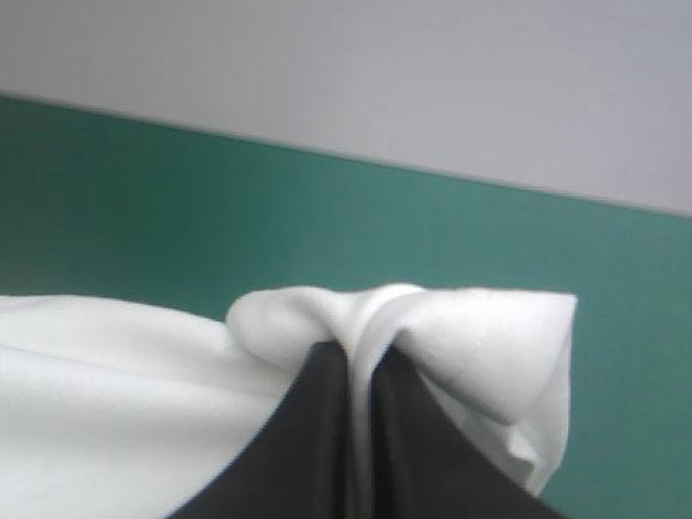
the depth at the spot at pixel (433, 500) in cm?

approximately 7 centimetres

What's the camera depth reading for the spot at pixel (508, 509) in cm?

approximately 7 centimetres

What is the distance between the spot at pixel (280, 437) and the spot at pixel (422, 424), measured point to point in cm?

approximately 2 centimetres

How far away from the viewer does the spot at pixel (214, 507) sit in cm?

approximately 7 centimetres

